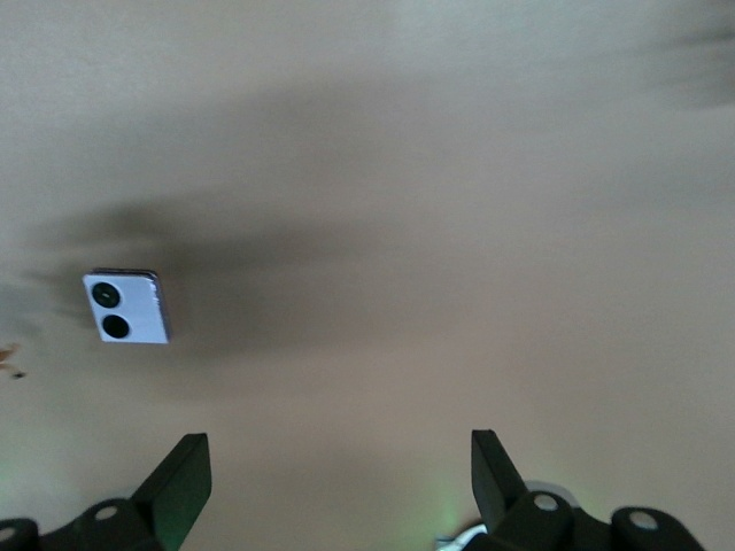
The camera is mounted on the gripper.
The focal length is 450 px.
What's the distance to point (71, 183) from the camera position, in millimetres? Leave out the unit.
429
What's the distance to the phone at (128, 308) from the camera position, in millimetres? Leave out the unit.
475
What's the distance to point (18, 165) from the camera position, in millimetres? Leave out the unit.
425
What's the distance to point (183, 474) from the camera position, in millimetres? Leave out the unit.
127
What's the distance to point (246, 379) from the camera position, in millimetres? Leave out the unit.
532
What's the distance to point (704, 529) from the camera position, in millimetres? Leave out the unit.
611
